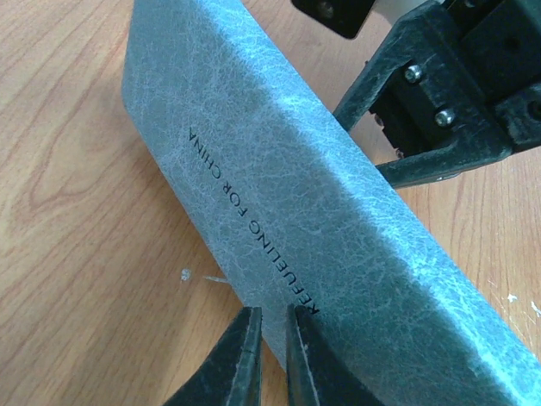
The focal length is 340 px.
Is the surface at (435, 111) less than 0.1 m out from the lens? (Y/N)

N.

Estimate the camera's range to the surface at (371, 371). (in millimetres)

Along the camera's viewing axis, the surface at (371, 371) is 79 mm out.

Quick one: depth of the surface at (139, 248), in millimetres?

In camera coordinates, the surface at (139, 248) has a depth of 132 mm.

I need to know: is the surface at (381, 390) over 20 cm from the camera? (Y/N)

N.

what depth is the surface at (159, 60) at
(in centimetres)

From where the picture was taken, the surface at (159, 60) is about 10.6 cm away.

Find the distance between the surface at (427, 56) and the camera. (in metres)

Along the camera's viewing axis, the surface at (427, 56) is 0.125 m out.

